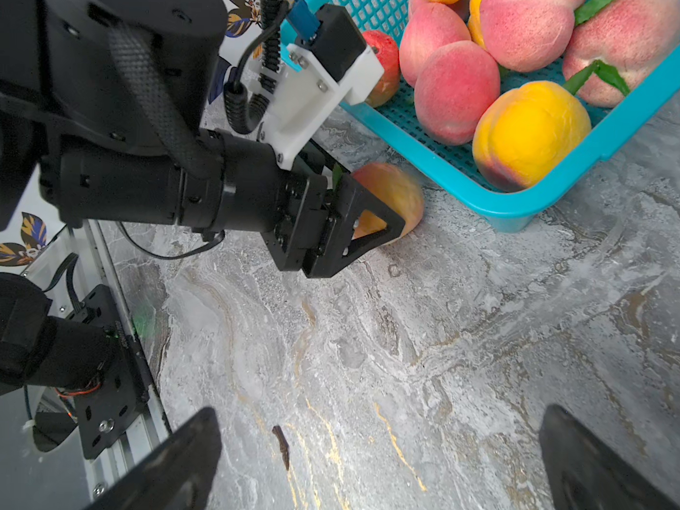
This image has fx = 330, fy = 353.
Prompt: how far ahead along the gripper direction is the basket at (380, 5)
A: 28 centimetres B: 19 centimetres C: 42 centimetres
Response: C

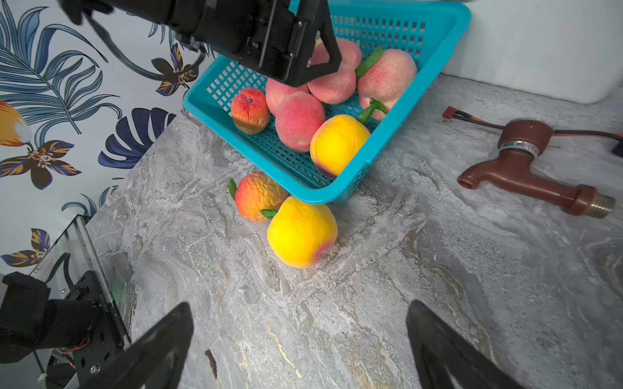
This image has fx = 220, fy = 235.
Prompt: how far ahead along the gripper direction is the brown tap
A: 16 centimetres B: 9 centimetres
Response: A

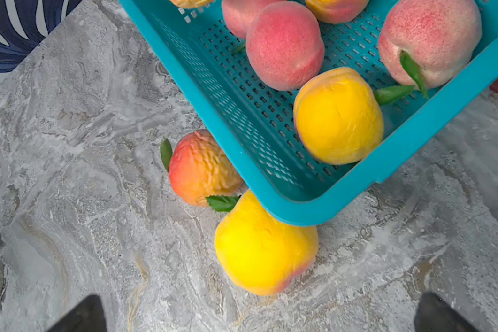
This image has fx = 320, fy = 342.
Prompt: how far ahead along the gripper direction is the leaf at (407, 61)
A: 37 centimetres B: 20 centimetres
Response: B

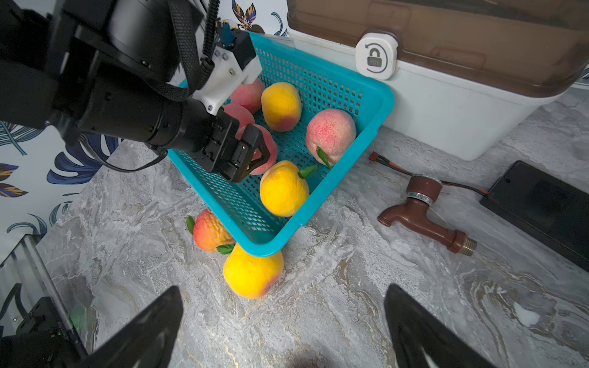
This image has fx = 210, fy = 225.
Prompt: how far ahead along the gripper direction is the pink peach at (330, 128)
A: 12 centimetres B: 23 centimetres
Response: B

